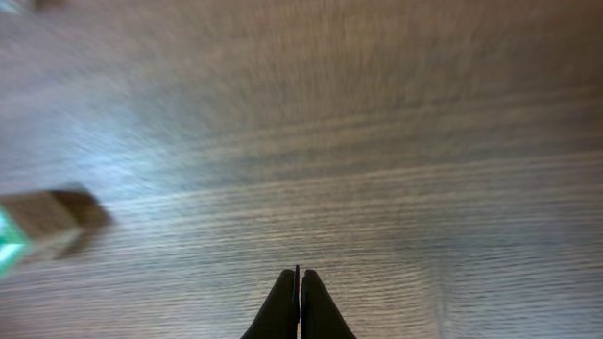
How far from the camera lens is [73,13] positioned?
0.158 m

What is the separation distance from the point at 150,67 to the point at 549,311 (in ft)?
0.729

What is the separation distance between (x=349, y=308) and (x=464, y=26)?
0.141 m

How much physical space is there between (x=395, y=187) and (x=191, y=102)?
0.351 ft

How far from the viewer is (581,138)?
0.135 m

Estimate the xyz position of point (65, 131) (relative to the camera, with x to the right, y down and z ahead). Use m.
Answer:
(-0.125, -0.020, 0.163)

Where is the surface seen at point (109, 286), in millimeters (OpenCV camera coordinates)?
(-103, 63, 165)

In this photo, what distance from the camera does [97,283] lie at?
0.166m

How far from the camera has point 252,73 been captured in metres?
0.150

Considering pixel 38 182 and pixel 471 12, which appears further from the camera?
pixel 38 182

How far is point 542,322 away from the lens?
0.141 m

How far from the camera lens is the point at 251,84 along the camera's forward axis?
0.150 m

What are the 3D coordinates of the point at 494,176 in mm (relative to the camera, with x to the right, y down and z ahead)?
(87, 3, 140)

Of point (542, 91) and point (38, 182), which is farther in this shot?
point (38, 182)

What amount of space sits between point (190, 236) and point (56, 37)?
0.125 metres

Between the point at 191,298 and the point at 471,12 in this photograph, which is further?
the point at 191,298

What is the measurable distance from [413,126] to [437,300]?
0.082 metres

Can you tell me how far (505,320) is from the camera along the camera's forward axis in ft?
0.470

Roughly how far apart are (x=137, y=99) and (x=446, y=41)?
151 millimetres

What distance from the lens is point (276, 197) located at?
5.98 inches

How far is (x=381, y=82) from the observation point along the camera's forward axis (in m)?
0.143
